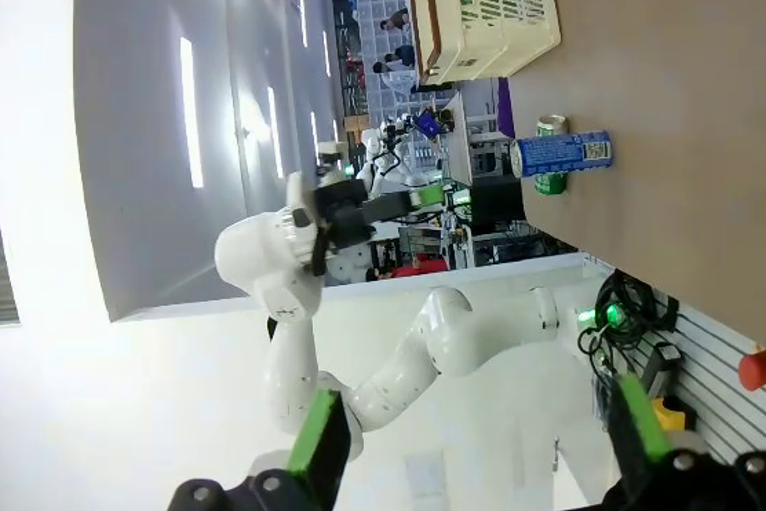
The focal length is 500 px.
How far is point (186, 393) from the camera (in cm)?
113.5
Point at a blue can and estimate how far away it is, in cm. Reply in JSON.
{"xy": [566, 153], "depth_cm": 60.7}
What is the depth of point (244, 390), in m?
1.13
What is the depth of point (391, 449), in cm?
109.7
